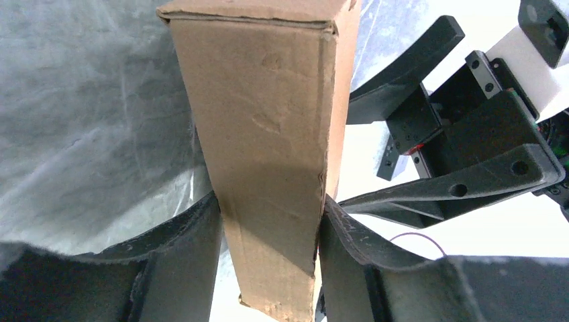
> Fingertips to the cardboard at [266, 50]: how far?
a) 17.6 cm b) 74.5 cm c) 36.2 cm d) 8.6 cm
d
